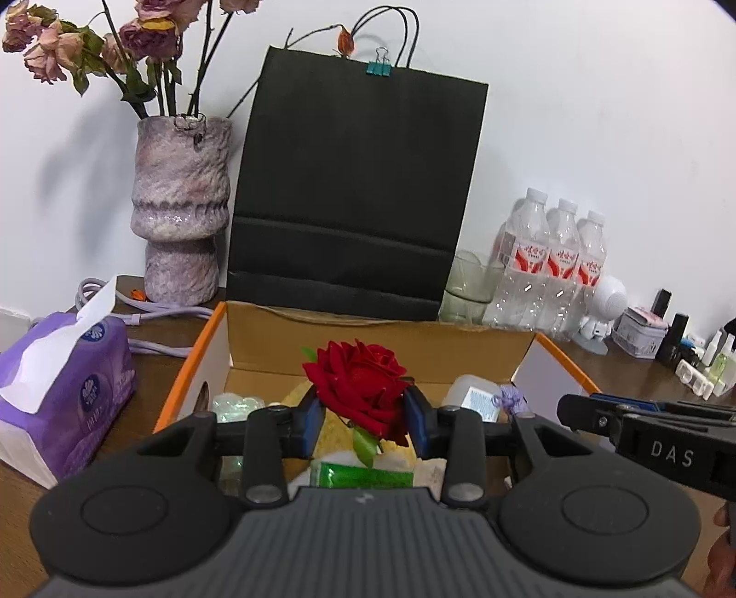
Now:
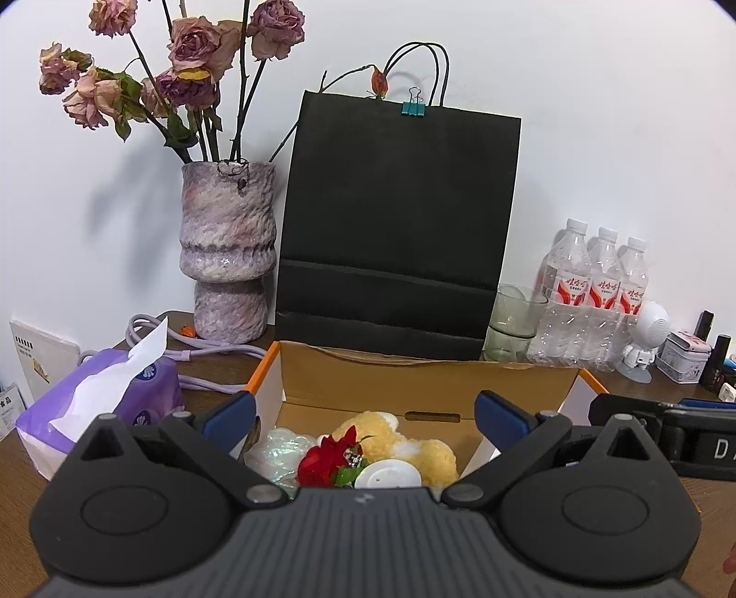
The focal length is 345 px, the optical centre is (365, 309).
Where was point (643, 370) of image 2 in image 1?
[599, 341]
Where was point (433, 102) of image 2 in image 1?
[399, 64]
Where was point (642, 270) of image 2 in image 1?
[601, 243]
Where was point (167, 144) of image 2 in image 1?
[124, 98]
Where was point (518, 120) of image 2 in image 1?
[485, 85]
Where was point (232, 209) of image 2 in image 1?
[187, 165]
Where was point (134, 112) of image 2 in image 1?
[93, 66]
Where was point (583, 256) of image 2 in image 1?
[542, 225]
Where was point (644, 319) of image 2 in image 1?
[601, 292]
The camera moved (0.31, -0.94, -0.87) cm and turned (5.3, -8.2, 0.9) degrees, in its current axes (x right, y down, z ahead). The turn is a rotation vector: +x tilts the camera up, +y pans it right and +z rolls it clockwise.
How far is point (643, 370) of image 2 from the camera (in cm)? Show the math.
Same point in image 1: (599, 341)
Lens distortion: too large to triangulate
Estimated depth ≈ 45.1 cm
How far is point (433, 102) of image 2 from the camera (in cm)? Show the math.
Same point in image 1: (399, 64)
Lens distortion: too large to triangulate
Estimated depth ≈ 40.5 cm
